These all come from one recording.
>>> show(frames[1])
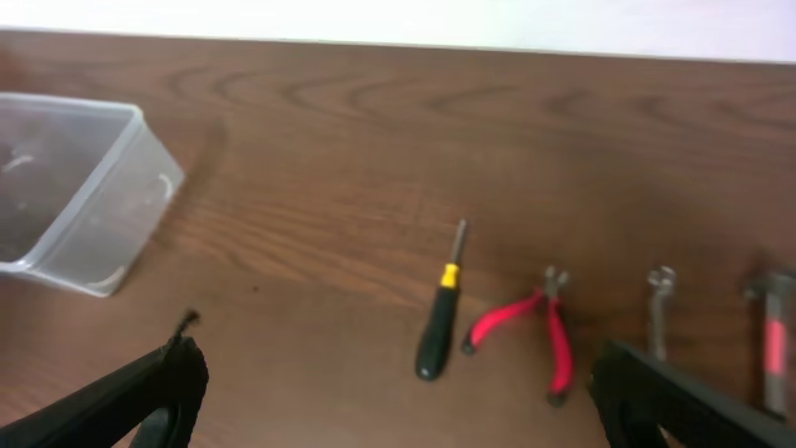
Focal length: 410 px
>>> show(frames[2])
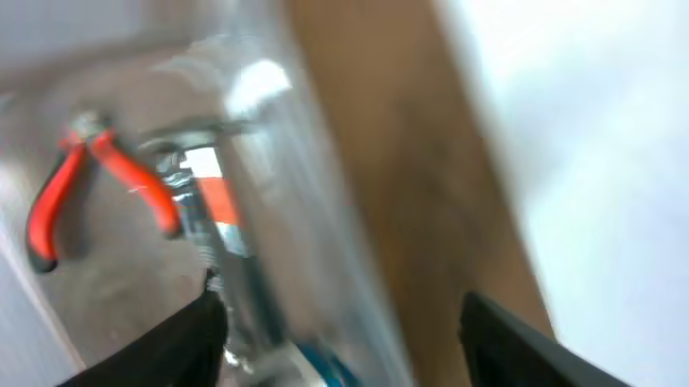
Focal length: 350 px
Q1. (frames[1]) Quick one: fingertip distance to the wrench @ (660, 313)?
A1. 0.306 meters.

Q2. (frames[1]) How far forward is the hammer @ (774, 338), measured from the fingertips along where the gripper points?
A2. Estimated 0.159 meters.

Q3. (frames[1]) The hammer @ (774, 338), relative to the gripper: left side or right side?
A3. Right, judging by the image.

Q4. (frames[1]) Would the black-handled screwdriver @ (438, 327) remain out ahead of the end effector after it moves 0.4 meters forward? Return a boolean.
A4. false

